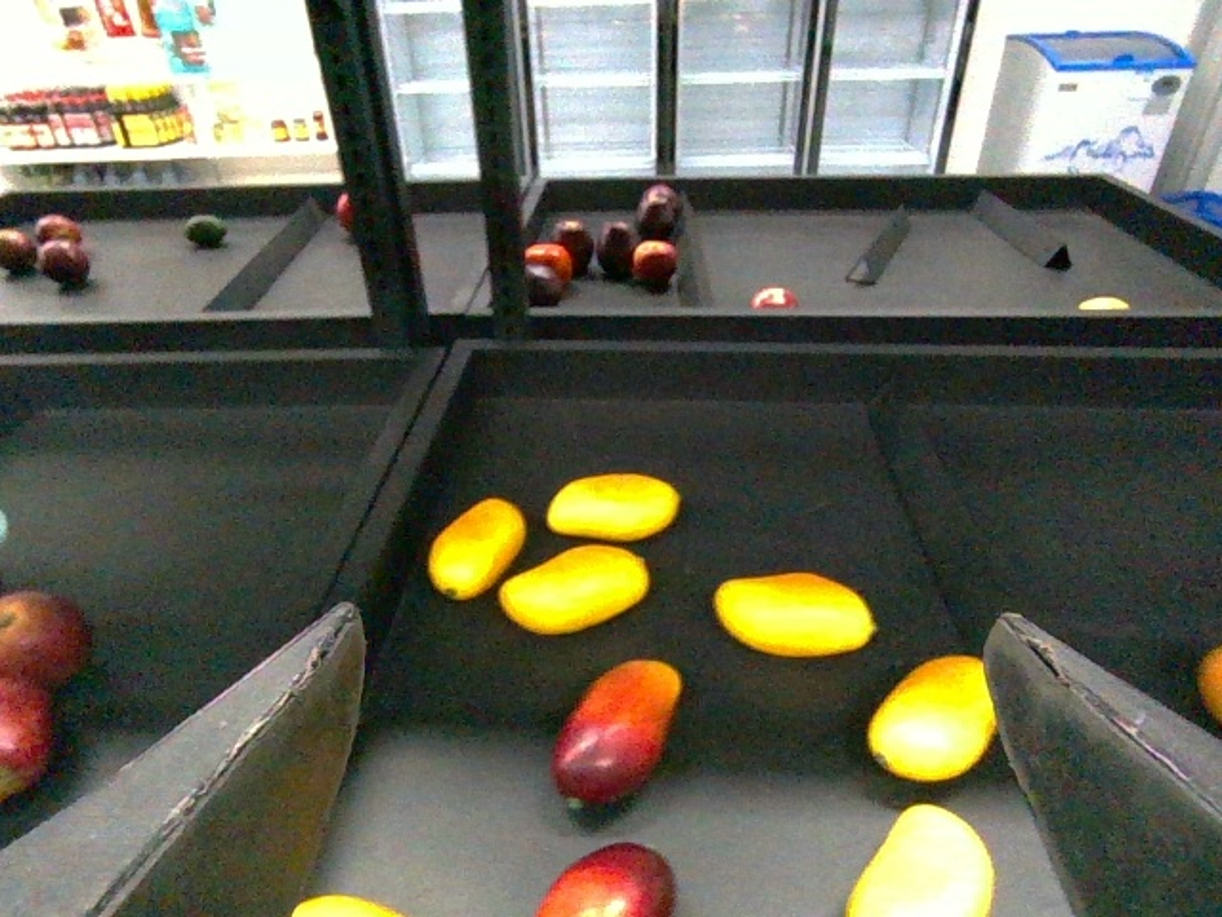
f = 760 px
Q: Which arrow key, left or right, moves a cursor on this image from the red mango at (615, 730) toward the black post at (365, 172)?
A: left
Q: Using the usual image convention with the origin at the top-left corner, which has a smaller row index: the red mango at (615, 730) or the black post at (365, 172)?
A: the black post
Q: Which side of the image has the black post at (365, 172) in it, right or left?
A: left
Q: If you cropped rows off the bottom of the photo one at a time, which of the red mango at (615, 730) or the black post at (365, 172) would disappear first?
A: the red mango
